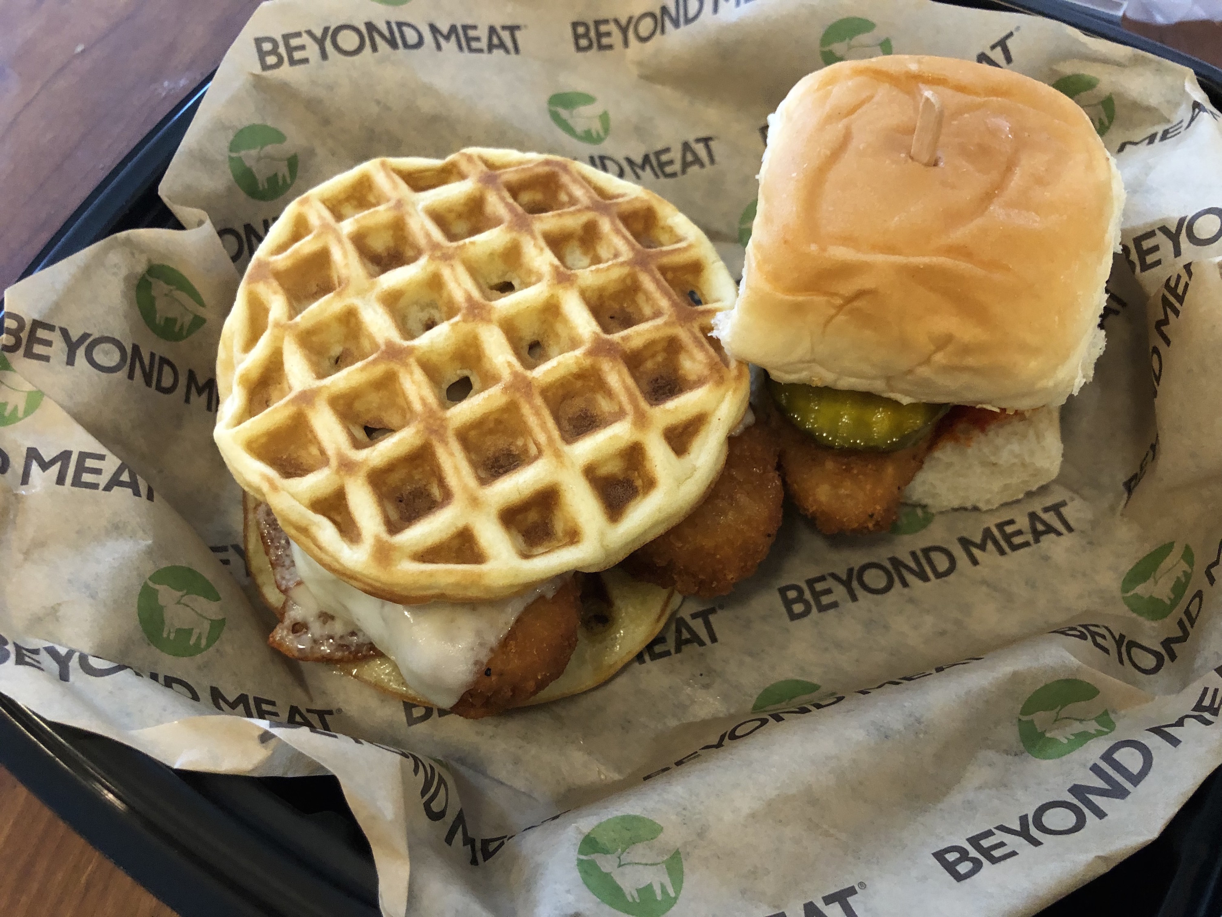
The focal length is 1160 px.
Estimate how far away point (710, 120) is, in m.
0.280
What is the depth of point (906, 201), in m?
0.201
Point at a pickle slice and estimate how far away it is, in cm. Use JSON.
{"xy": [856, 416], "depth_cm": 22.3}
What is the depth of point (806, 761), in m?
0.197
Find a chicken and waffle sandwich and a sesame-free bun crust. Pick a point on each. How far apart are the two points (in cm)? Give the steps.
Chicken and waffle sandwich: pixel (489, 428), depth ≈ 21.2 cm
Sesame-free bun crust: pixel (930, 239), depth ≈ 19.9 cm
Offset in the image plane ≈ 8.4 cm
Depth offset = 21.2 - 19.9 = 1.3 cm
Distance = √(offset in the image plane² + depth offset²) = √(8.4² + 1.3²) = 8.5 cm
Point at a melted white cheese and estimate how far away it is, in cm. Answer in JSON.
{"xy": [424, 629], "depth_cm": 20.7}
